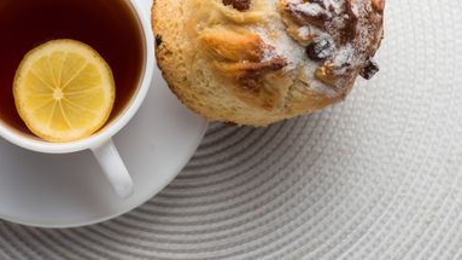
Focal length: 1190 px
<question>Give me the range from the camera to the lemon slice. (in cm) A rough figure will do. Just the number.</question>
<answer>54</answer>
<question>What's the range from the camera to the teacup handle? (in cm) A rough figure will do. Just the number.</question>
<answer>54</answer>
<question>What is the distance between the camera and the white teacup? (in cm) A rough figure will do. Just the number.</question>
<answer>53</answer>
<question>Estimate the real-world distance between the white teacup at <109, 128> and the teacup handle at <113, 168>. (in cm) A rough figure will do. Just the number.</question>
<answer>2</answer>
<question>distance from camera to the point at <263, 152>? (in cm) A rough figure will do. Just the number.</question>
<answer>61</answer>
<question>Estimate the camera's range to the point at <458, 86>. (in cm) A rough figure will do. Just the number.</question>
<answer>62</answer>
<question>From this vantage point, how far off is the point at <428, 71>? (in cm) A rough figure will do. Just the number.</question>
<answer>62</answer>
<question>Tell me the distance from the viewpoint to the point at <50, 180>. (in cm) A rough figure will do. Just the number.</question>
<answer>57</answer>
